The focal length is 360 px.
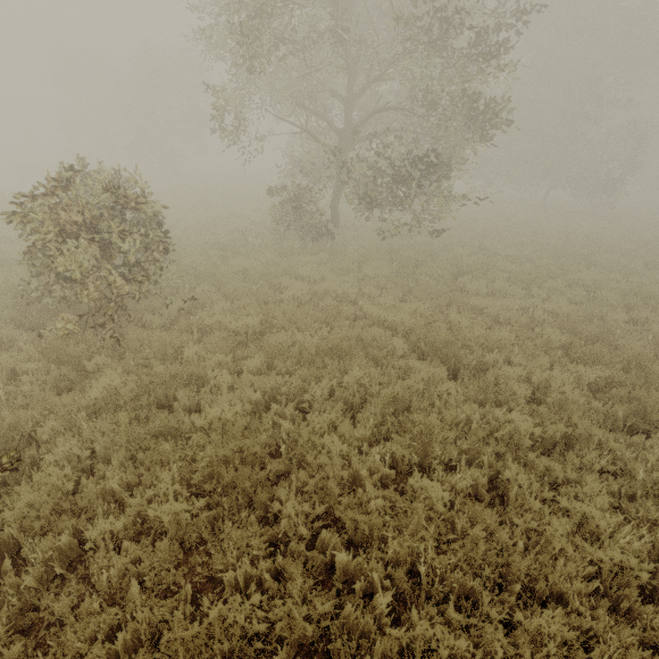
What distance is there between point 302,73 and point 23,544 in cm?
1808

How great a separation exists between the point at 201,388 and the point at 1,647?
3.58m

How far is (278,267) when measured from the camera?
38.7 feet

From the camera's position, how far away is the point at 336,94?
1484cm

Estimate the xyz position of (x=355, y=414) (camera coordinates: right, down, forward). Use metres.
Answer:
(0.40, 1.36, 5.79)

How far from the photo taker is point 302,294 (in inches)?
362

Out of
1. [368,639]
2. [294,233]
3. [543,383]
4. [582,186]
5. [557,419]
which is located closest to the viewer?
[368,639]

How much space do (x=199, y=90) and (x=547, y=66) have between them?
30.8 meters

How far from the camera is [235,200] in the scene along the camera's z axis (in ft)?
79.7

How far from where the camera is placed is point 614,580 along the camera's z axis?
3.45 m

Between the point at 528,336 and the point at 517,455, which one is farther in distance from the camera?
the point at 528,336

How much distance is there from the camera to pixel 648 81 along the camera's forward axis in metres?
33.7

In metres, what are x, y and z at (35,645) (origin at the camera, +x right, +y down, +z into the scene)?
(-2.42, 2.60, 2.91)

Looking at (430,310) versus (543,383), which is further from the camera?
(430,310)

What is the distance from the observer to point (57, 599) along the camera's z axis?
10.6ft

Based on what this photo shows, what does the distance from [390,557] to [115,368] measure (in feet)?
15.7

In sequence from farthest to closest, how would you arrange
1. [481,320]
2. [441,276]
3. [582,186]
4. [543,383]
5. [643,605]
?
[582,186] → [441,276] → [481,320] → [543,383] → [643,605]

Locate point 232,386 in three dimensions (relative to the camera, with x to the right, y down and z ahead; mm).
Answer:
(-1598, 946, 5931)

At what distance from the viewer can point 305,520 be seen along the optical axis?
3714 mm

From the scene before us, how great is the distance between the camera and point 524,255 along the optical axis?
604 inches

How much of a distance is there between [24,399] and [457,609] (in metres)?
6.22

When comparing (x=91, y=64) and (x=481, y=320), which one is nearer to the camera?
(x=481, y=320)
